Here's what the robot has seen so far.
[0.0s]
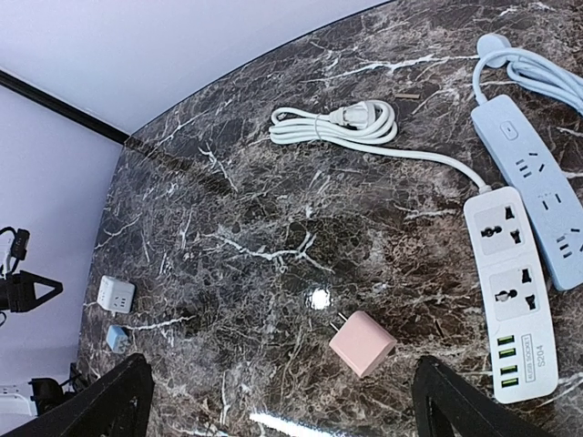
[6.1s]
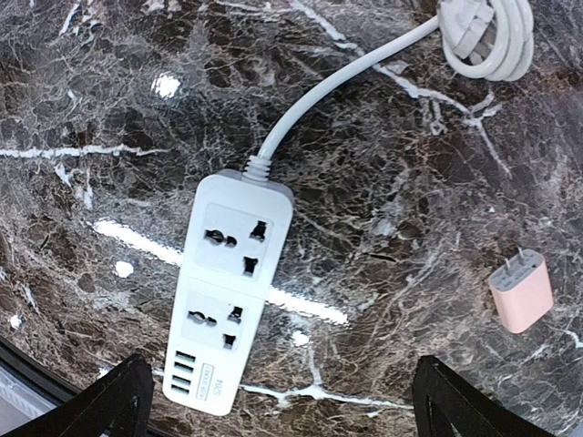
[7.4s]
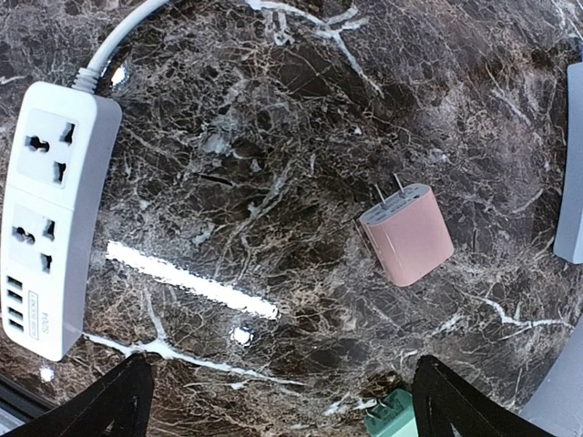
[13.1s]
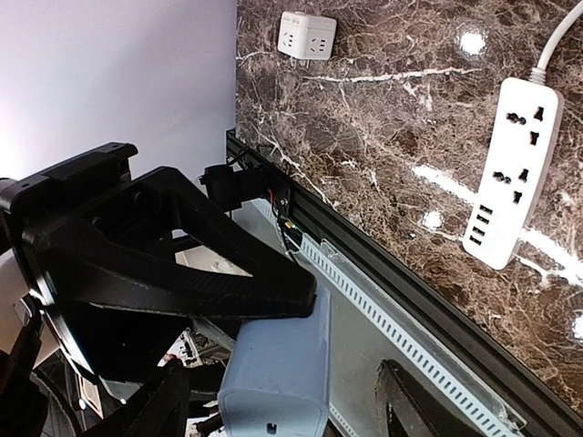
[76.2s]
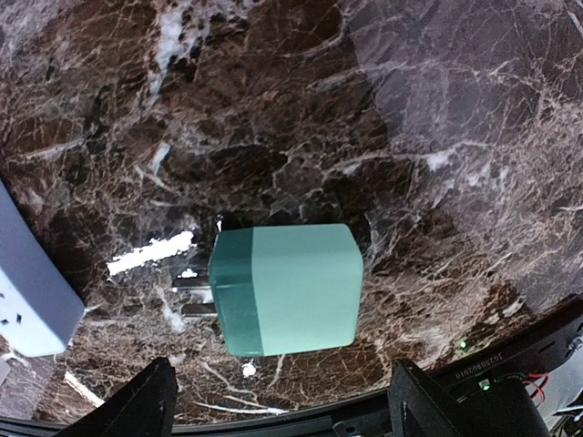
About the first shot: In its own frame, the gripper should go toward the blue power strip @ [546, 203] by 19.6 cm to the right and 2.2 cm up.
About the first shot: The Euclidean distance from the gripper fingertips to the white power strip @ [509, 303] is 17.9 cm.
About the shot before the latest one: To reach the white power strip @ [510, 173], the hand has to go right.
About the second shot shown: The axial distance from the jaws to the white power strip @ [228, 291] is 6.6 cm.
